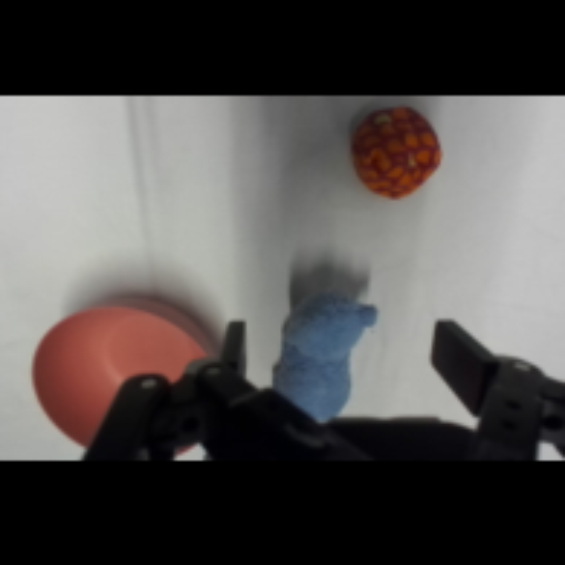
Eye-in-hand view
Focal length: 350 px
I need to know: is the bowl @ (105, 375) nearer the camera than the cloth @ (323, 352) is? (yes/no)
no
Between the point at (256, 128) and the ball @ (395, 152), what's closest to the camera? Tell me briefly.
For the point at (256, 128) versus the ball @ (395, 152), closer to the camera is the ball @ (395, 152).
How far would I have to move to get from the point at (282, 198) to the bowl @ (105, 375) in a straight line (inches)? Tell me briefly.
The actual distance between the point at (282, 198) and the bowl @ (105, 375) is close to 10.5 in.
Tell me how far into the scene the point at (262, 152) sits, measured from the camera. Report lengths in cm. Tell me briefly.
The estimated depth of the point at (262, 152) from the camera is 29.9 cm.
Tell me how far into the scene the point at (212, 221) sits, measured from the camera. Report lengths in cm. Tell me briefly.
The estimated depth of the point at (212, 221) from the camera is 32.1 cm.
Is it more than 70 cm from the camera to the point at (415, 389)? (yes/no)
no
